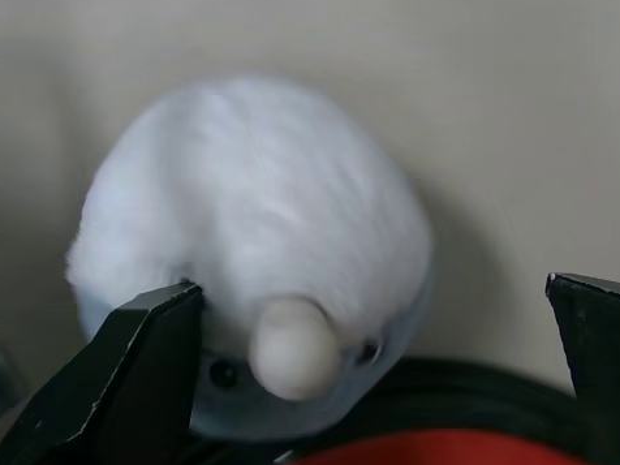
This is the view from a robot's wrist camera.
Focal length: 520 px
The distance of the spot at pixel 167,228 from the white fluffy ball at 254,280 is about 21 mm.
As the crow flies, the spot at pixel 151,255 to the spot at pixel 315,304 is 34 mm.
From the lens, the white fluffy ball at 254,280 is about 93 mm away.
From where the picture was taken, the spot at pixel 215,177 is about 102 mm away.
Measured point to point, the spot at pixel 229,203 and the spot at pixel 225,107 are 24 mm apart.
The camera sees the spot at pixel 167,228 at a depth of 100 mm.
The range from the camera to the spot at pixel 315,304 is 92 mm.
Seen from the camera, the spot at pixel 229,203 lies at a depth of 99 mm.
